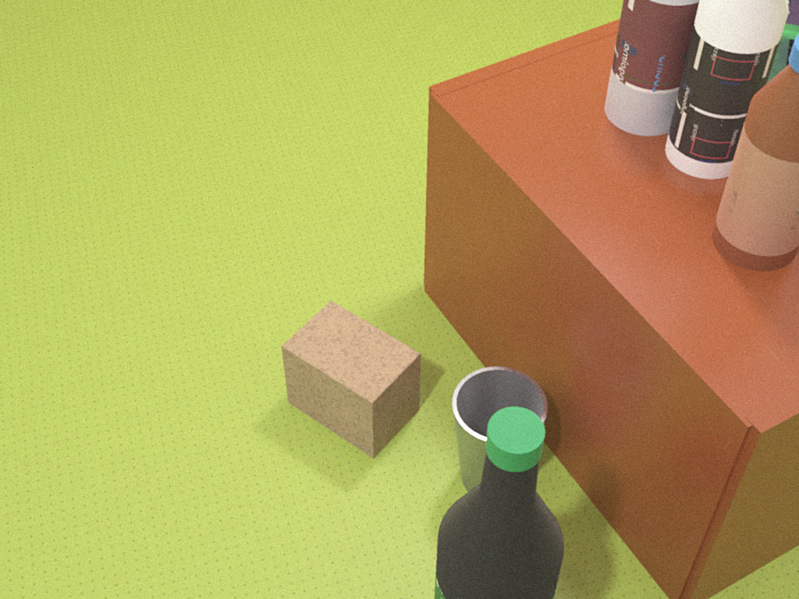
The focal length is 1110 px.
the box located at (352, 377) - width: 4.9 in
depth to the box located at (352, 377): 34.7 in
